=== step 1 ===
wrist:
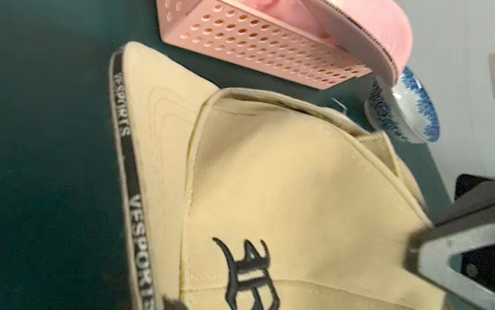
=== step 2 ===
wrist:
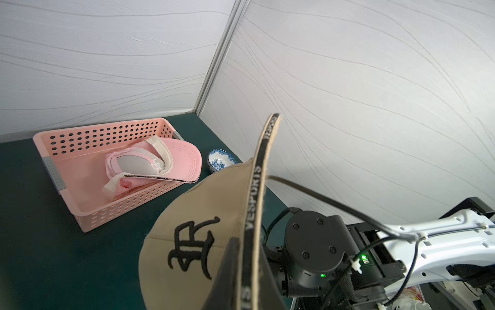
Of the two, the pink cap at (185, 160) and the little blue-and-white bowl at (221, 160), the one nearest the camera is the pink cap.
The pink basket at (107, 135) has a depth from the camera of 45.8cm.
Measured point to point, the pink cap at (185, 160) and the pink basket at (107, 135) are 21.0cm apart.
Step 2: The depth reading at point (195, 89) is 79.5cm.
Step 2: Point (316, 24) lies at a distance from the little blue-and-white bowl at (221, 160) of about 53.7cm.
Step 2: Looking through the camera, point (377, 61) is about 50.4cm away.
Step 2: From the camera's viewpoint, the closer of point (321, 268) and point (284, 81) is point (321, 268).
